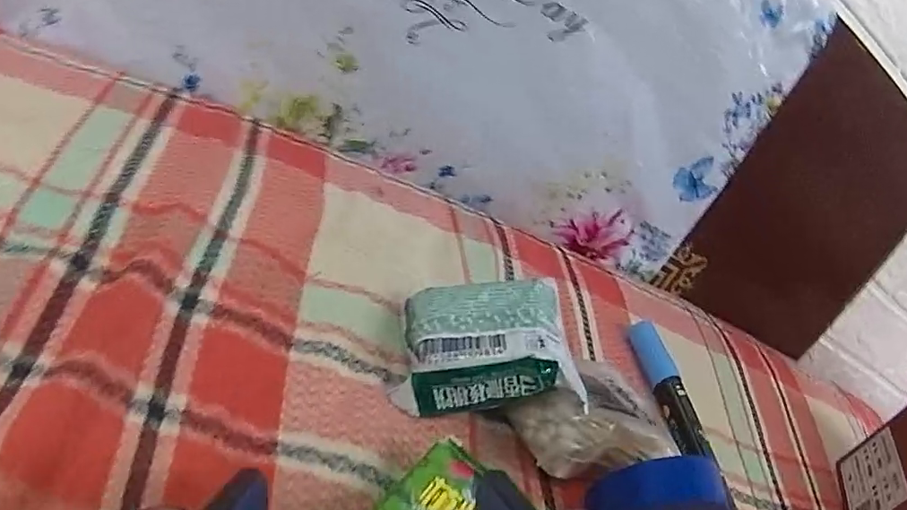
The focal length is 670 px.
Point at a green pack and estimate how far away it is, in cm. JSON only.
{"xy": [485, 344], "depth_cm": 22.9}
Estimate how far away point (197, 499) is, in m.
0.178
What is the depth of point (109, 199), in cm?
23.8
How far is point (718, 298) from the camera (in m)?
0.455
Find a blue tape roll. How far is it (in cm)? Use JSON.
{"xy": [679, 486], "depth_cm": 20.6}
